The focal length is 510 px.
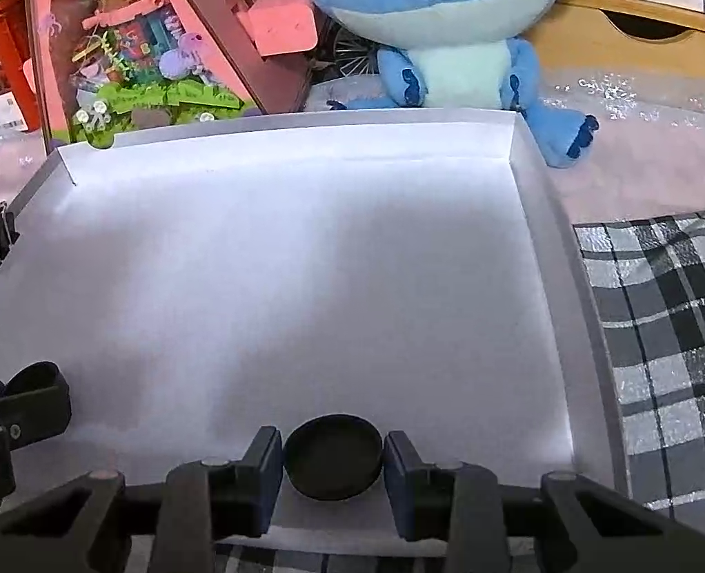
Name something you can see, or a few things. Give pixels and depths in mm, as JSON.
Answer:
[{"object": "tray", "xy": [538, 221], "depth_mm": 231}]

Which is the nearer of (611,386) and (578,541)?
(578,541)

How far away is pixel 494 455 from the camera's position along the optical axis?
0.17 m

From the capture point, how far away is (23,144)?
37.1cm

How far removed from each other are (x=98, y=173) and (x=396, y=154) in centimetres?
19.2

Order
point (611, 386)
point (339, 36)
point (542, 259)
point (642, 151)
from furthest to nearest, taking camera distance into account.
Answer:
point (339, 36), point (642, 151), point (542, 259), point (611, 386)

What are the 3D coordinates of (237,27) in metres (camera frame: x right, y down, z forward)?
(-0.066, -0.155, 0.273)

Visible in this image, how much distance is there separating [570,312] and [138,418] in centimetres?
17.6

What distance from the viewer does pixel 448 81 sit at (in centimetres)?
27.1

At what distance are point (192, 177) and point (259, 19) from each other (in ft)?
0.35

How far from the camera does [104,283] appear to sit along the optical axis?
0.24 meters

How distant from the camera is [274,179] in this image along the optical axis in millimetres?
282

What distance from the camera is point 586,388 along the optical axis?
0.533 feet

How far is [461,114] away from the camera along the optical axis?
10.65 inches

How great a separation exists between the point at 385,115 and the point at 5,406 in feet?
0.77

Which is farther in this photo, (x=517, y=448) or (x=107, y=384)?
(x=107, y=384)

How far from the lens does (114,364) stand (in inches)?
8.19

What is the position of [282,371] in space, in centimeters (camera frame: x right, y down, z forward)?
(-2.7, 3.3, 19.9)
